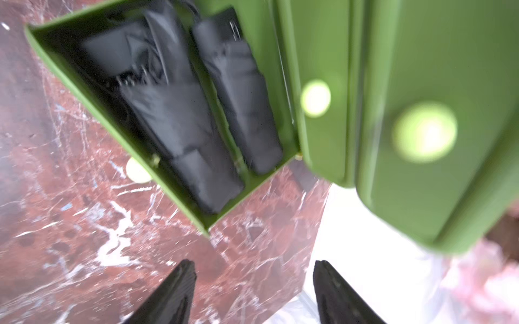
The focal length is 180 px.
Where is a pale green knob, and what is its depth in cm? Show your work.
Position in the image: (426, 125)
Endpoints: (424, 102), (424, 162)
Size in pixels = 162 - 102 = 60 px
Actual size ~ 2.8 cm
Depth = focal length * actual size / size in pixels = 180 * 2.8 / 60 = 8.4 cm
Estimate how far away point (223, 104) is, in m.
0.182
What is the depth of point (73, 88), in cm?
9.6
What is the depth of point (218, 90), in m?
0.173
